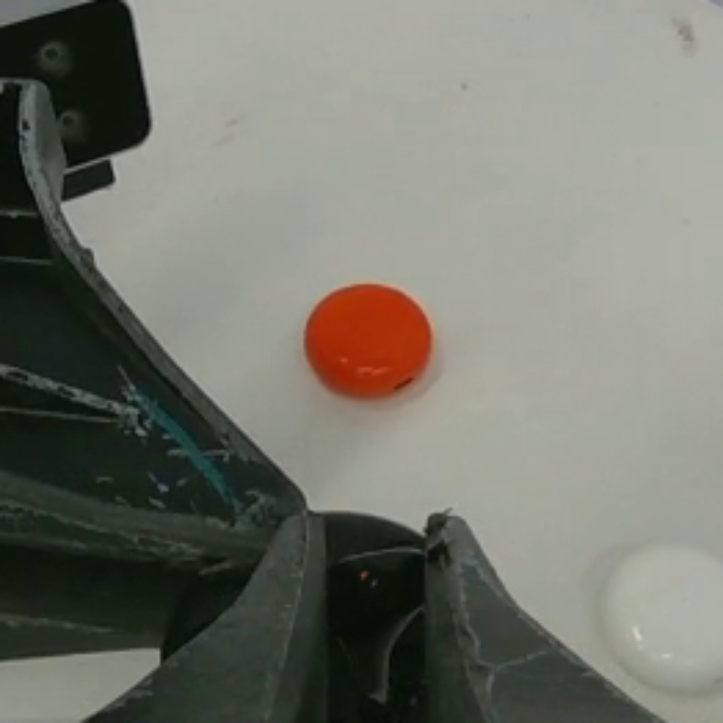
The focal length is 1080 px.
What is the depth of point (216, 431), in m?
0.171
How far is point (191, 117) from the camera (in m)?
0.506
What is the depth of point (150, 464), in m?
0.166
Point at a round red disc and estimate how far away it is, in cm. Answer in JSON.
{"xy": [365, 343], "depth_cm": 40.5}
